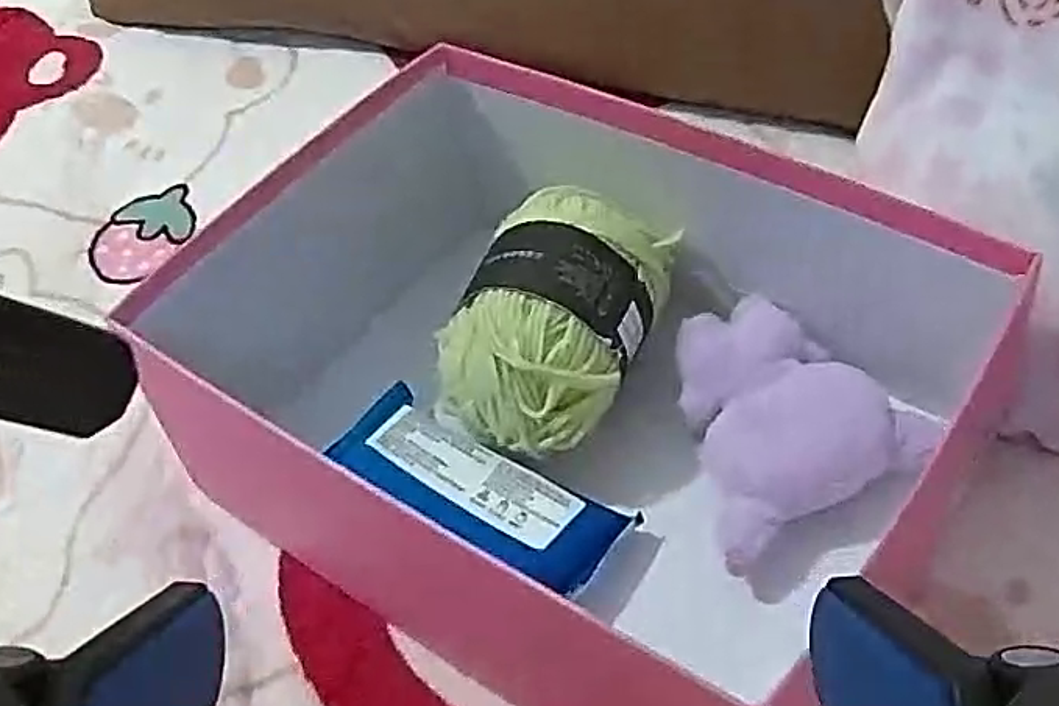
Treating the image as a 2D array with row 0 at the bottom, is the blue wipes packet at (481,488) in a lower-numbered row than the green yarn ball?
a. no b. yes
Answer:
b.
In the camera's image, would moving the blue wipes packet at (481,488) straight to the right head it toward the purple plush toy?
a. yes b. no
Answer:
a.
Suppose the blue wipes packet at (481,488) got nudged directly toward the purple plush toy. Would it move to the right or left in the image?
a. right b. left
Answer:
a.
